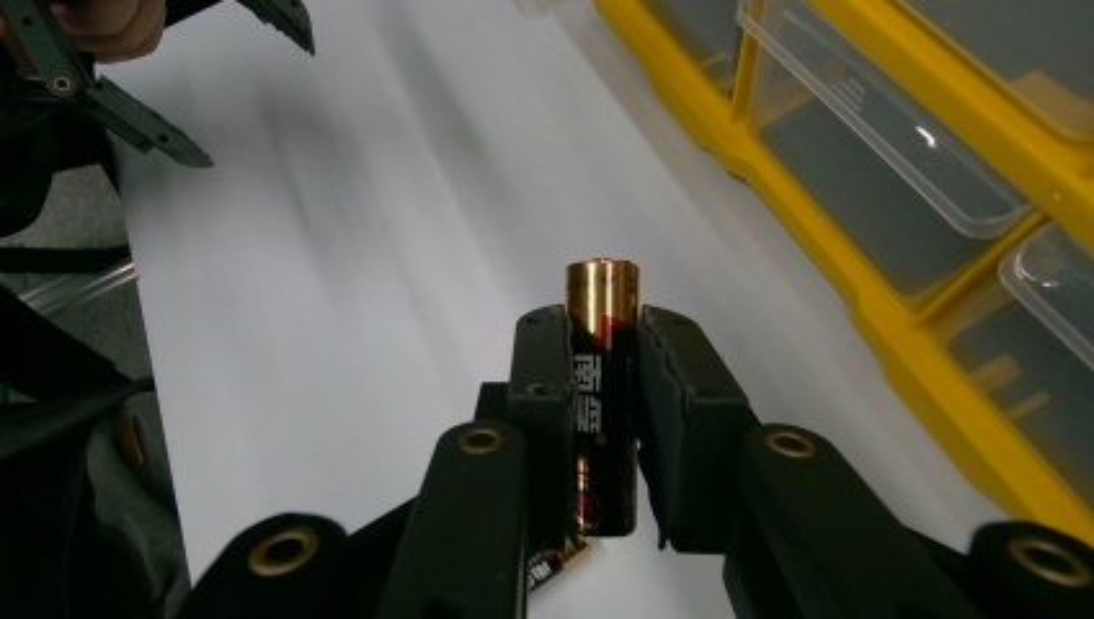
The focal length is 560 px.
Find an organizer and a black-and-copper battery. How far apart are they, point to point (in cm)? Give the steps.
Organizer: pixel (914, 166), depth ≈ 16.0 cm
Black-and-copper battery: pixel (602, 279), depth ≈ 9.6 cm
Offset in the image plane ≈ 10.3 cm
Depth offset = 16.0 - 9.6 = 6.4 cm
Total distance = √(offset in the image plane² + depth offset²) = √(10.3² + 6.4²) = 12.1 cm
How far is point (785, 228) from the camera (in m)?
0.251
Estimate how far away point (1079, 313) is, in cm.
13.6
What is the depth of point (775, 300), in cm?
25.1
